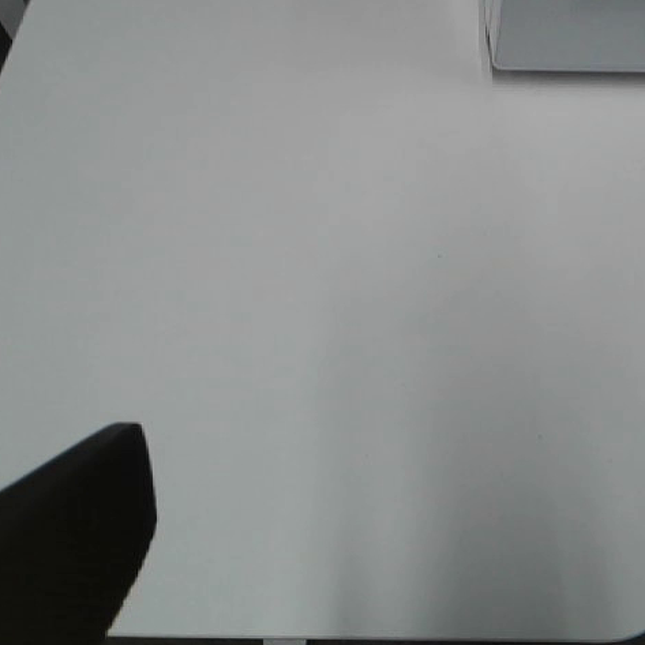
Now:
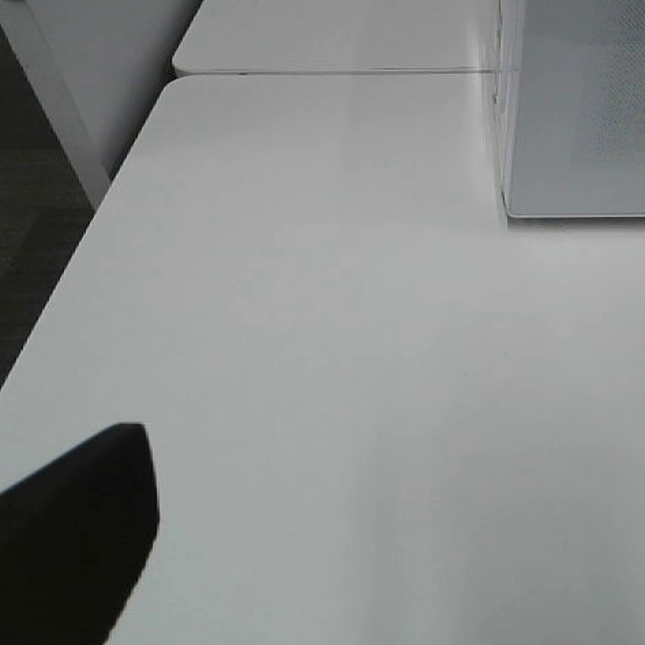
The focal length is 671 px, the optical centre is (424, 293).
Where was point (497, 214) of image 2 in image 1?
[479, 62]
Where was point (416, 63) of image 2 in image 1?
out of view
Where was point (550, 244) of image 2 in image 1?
[538, 102]
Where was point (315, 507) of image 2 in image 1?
[278, 398]
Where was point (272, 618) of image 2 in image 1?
[235, 511]
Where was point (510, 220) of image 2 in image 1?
[495, 71]
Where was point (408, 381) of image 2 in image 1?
[377, 260]
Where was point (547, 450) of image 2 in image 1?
[523, 339]
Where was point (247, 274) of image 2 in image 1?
[192, 130]
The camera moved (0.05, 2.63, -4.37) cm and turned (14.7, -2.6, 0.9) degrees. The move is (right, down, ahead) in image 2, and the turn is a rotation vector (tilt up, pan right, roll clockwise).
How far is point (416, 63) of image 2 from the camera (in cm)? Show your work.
Match in image 1: out of view, so can't triangulate
Estimated depth: about 71.7 cm
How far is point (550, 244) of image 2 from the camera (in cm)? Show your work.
Match in image 1: (538, 102)
Lens distortion: small
Without the rotation = (538, 102) rotated by (-14.7, 2.6, -0.9) degrees = (563, 276)
Parallax in y = 276 - 244 = 32 px
Pixels from centre = 276 - 293 = -17 px
Depth = (focal length * move down - pixels from centre * move ahead) / parallax = (671 * 2.63 - (-17) * (-4.37)) / 32 = (1764.73 - 74.29) / 32 = 1690.44 / 32 = 52.8 cm
